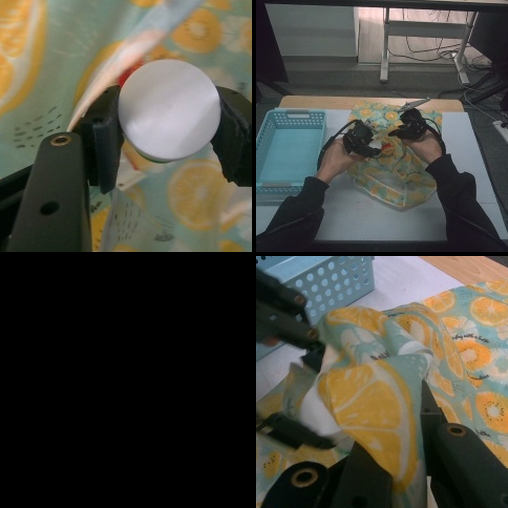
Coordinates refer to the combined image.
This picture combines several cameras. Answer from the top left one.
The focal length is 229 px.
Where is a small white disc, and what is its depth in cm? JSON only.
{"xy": [169, 109], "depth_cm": 9.3}
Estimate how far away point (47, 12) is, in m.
0.214
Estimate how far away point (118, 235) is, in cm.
16.5
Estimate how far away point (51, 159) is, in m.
0.069
